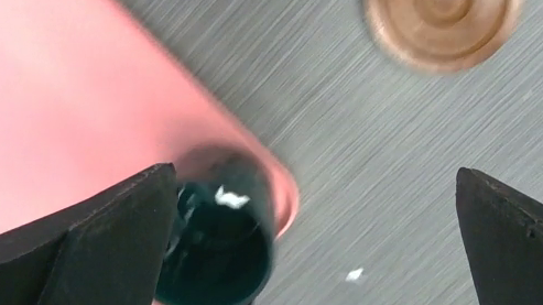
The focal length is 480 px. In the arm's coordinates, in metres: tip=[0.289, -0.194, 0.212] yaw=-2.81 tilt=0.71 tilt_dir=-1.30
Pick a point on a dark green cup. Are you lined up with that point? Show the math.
Dark green cup: pixel (220, 244)
Where the gripper would land if lowered straight down: (304, 93)
Gap right in the picture ≈ -0.056 m
Gap up in the picture ≈ -0.091 m
Picture right, in the arm's axes = (cos(yaw), sin(yaw)) = (cos(-2.81), sin(-2.81)) = (-0.946, -0.326)
Picture up, in the arm's axes = (-sin(yaw), cos(yaw)) = (0.326, -0.946)
Move = gap right · picture right + gap up · picture up = -0.056 · (-0.946, -0.326) + (-0.091) · (0.326, -0.946) = (0.023, 0.104) m
Target = tip + move = (0.289, -0.194) + (0.023, 0.104) = (0.312, -0.090) m
Distance to move = √(0.023² + 0.104²) = 0.107 m
Lined up (within 0.02 m)? 0.107 ≥ 0.02, so no
